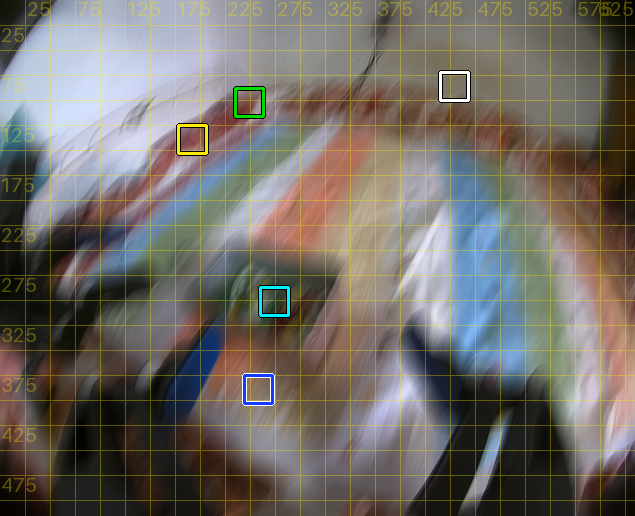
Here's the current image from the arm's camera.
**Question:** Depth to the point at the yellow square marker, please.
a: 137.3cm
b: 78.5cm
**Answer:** b

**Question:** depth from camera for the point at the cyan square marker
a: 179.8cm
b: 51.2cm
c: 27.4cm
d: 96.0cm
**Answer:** c

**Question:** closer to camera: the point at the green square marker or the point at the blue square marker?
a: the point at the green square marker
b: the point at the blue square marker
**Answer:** b

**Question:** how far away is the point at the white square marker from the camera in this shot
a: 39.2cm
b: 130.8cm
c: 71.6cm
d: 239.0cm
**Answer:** c

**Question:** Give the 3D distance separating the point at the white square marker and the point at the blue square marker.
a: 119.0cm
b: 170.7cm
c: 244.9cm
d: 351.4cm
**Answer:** a

